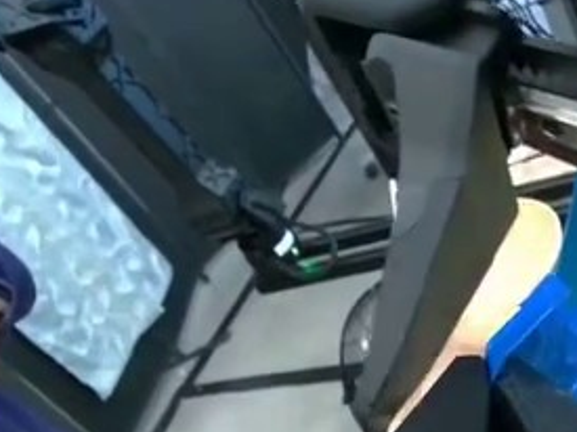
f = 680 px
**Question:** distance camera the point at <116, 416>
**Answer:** About 8.0 ft from the camera.

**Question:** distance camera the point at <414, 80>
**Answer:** About 0.5 ft from the camera.

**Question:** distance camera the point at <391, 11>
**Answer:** About 0.5 ft from the camera.

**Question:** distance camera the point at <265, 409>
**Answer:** About 7.3 ft from the camera.

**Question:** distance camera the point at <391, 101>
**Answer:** About 0.5 ft from the camera.

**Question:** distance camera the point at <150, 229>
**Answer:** About 10.1 ft from the camera.

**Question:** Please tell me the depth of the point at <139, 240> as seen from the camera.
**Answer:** It's roughly 9.8 ft from the lens.

